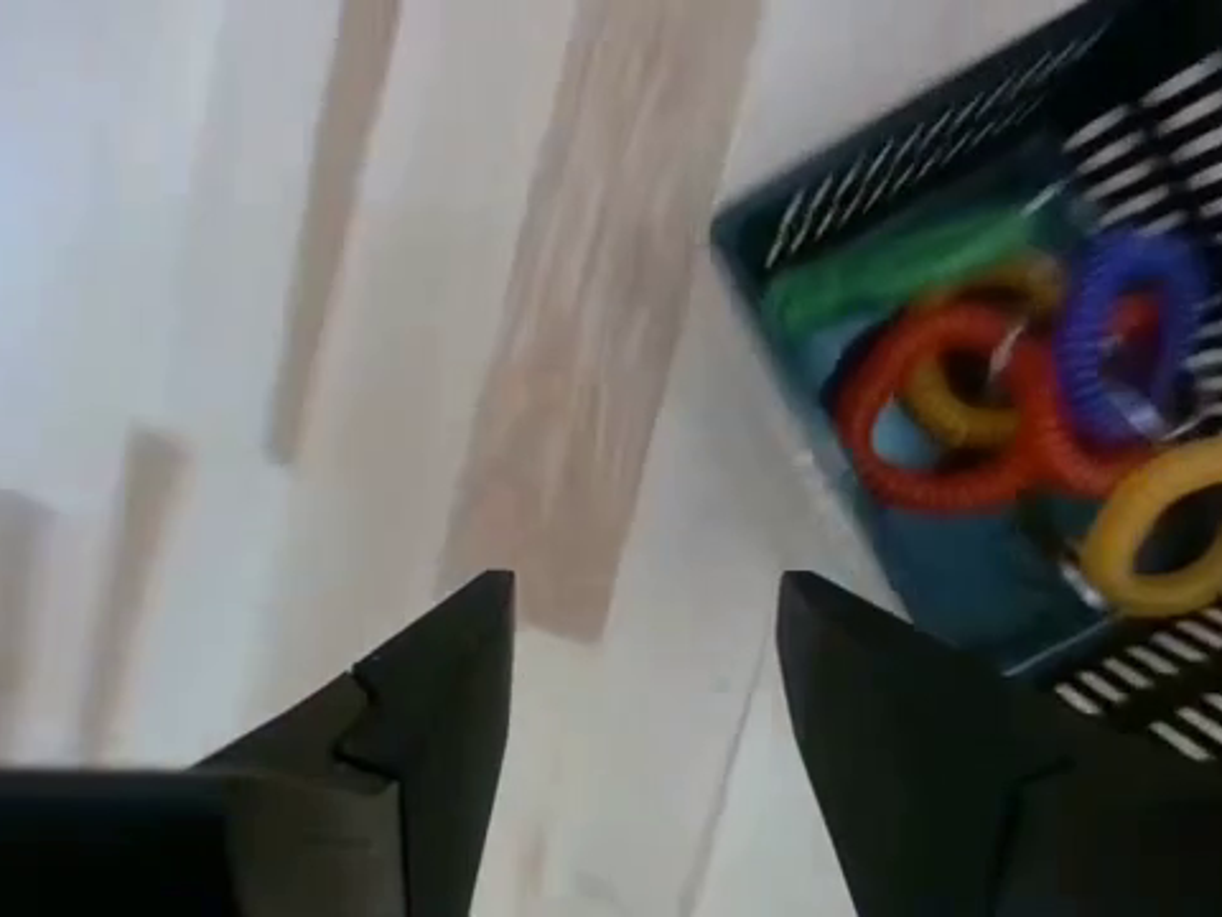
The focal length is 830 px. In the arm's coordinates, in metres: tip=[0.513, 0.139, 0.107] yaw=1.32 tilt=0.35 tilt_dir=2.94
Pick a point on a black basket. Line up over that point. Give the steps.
Black basket: at (1136, 80)
Where the gripper would land: (616, 525)
Gap right in the picture ≈ 0.110 m
Gap up in the picture ≈ 0.099 m
Picture right, in the arm's axes = (cos(yaw), sin(yaw)) = (cos(1.32), sin(1.32)) = (0.248, 0.969)
Picture up, in the arm's axes = (-sin(yaw), cos(yaw)) = (-0.969, 0.248)
Move = gap right × picture right + gap up × picture up = 0.110 × (0.248, 0.969) + 0.099 × (-0.969, 0.248) = (-0.069, 0.131) m
New position = tip + move = (0.513, 0.139) + (-0.069, 0.131) = (0.444, 0.270) m
Length of the move = √((-0.069)² + 0.131²) = 0.148 m
Lined up before moving (within 0.02 m)? 0.148 ≥ 0.02, so no
